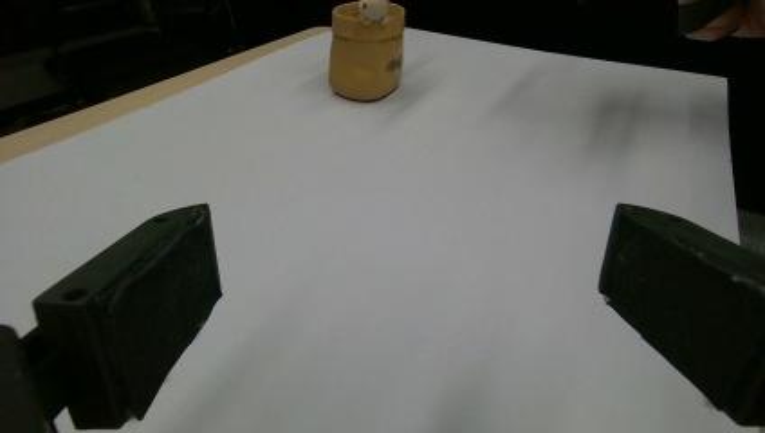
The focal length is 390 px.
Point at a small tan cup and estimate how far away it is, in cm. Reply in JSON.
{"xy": [367, 46], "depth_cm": 36.9}
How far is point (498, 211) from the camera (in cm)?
27.1
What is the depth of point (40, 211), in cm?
26.1
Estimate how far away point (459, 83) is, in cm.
44.8
